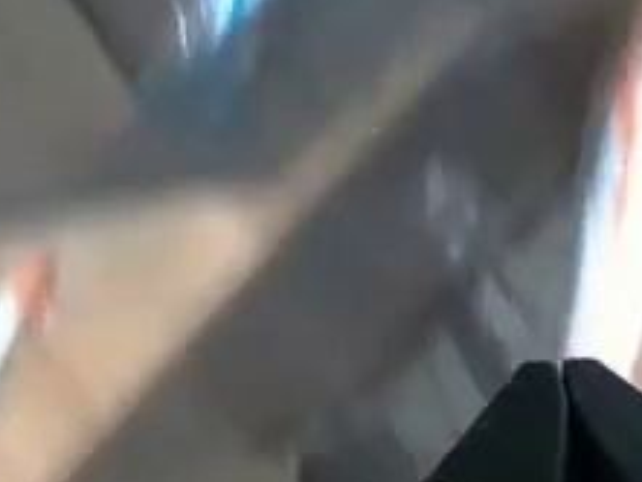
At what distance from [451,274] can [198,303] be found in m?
0.070

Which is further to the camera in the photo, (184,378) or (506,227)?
(184,378)

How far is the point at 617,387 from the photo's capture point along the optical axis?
0.301 feet

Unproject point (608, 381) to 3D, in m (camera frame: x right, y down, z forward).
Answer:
(0.030, 0.015, 0.094)

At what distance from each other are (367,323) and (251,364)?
0.034 meters

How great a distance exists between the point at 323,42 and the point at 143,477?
125 millimetres

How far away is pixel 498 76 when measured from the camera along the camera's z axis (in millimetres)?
213

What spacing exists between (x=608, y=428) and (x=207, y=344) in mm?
178

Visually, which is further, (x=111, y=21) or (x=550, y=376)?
(x=111, y=21)

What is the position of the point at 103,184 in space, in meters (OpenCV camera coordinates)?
(-0.057, -0.015, 0.264)

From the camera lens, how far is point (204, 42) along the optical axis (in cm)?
24.7

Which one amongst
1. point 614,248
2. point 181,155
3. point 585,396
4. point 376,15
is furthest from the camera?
point 181,155

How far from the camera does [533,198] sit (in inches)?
8.28

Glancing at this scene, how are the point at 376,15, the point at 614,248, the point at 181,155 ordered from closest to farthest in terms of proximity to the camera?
the point at 614,248 → the point at 376,15 → the point at 181,155

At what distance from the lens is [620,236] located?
20.1 centimetres

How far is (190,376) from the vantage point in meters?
0.253

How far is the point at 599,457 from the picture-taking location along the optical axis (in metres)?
0.078

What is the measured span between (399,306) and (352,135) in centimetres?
4.3

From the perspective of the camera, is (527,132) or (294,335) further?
(294,335)

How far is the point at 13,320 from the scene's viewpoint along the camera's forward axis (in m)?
0.277

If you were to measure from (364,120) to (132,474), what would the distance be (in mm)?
115

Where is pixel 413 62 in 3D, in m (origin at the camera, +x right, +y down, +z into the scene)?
(0.023, -0.043, 0.222)

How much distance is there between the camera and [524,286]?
212mm
